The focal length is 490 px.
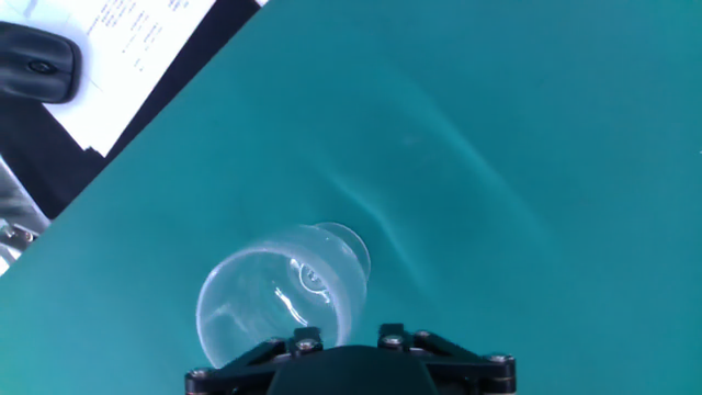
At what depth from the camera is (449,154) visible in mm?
367

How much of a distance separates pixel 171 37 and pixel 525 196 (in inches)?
12.05

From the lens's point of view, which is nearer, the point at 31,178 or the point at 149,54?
the point at 149,54

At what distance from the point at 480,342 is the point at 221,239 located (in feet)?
0.73

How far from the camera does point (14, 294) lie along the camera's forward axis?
0.46m

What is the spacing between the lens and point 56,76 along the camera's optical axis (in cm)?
40.9

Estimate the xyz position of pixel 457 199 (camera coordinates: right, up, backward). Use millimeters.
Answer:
(76, 4, -368)

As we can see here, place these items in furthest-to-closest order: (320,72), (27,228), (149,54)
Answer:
1. (27,228)
2. (149,54)
3. (320,72)

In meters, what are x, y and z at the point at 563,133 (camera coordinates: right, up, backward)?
(0.146, 0.050, -0.349)

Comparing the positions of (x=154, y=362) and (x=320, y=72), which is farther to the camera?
(x=154, y=362)

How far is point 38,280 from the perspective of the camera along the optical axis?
453 mm

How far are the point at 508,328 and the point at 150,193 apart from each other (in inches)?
12.16

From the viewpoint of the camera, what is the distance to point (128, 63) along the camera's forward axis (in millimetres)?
415

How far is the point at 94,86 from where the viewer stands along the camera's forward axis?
42.4 cm

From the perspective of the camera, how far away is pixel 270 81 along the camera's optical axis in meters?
0.39

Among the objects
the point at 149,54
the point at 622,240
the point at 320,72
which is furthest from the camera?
the point at 149,54

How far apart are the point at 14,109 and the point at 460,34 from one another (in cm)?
39.2

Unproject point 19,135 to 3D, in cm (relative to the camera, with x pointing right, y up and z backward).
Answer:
(-30.1, 6.2, -44.5)

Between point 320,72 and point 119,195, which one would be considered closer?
point 320,72

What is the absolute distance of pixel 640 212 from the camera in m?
0.34

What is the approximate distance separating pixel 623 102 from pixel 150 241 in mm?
382

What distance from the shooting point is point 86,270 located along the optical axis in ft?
1.45

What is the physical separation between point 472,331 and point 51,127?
39.7 centimetres
